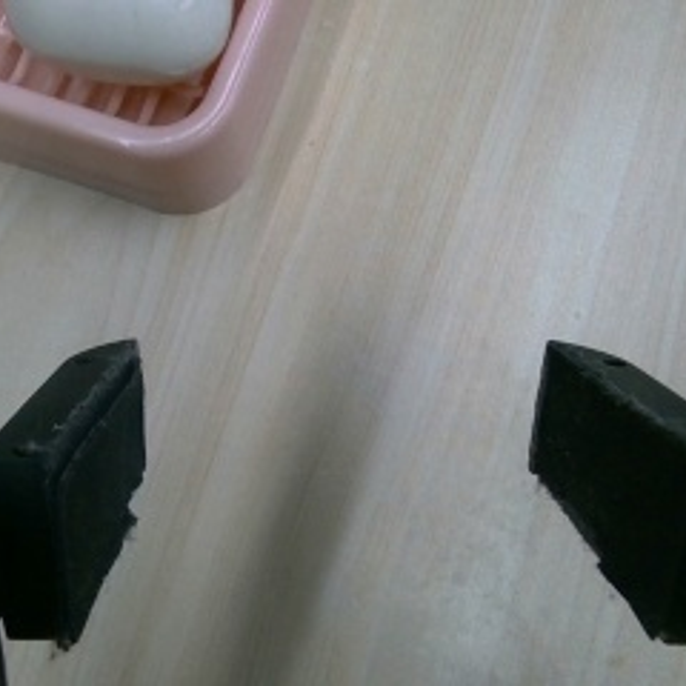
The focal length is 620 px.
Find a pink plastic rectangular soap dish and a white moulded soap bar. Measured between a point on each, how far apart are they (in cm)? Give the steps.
Pink plastic rectangular soap dish: pixel (152, 144), depth ≈ 13.7 cm
White moulded soap bar: pixel (127, 41), depth ≈ 13.2 cm
Offset across the image ≈ 2.1 cm
Depth offset = 13.7 − 13.2 = 0.5 cm
Total distance = √(offset across the image² + depth offset²) = √(2.1² + 0.5²) = 2.2 cm
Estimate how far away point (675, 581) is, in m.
0.071
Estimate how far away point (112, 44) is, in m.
0.132
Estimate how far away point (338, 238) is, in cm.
16.8
